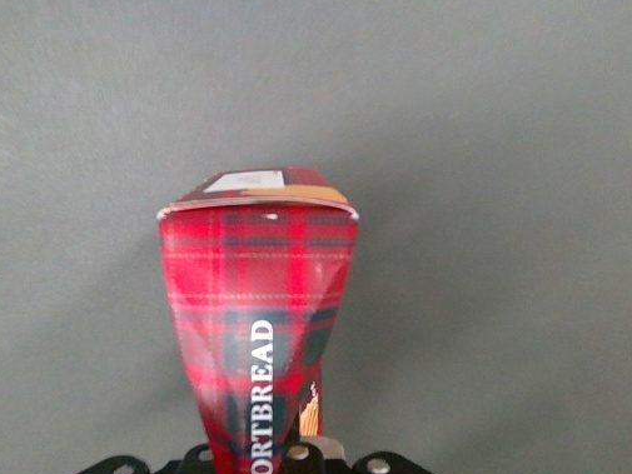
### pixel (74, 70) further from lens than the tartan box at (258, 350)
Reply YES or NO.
YES

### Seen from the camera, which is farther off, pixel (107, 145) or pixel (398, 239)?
Pixel (398, 239)

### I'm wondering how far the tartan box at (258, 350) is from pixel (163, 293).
15.7 centimeters

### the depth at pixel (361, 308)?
26.1 centimeters

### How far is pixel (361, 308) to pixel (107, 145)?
15.0 centimeters

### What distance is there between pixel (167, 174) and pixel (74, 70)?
5.9 centimeters

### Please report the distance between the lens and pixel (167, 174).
22.9 centimeters

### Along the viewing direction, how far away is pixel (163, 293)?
23.8 centimeters

